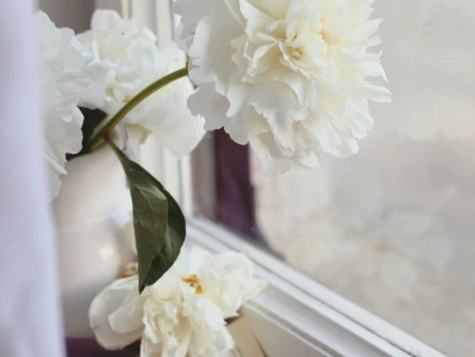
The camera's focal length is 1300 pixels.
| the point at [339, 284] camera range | 1184 mm |
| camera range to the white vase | 1171 mm |
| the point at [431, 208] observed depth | 1063 mm |
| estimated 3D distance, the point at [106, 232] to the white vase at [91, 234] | 16 mm |
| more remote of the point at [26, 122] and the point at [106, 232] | The point at [106, 232] |
